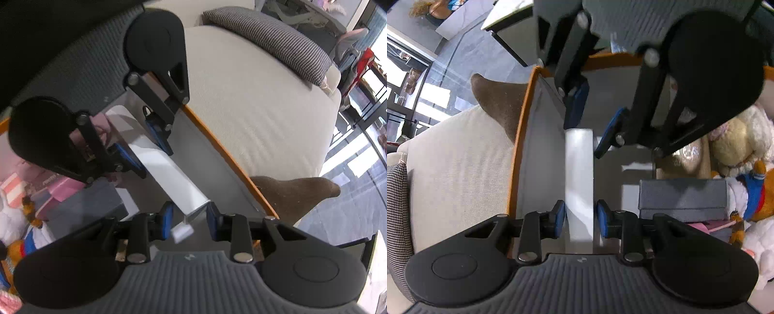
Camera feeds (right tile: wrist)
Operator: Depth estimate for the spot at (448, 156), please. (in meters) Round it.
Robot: 0.27
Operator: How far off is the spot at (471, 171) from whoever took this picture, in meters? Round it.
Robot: 0.24
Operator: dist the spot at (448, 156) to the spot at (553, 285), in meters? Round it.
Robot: 0.34
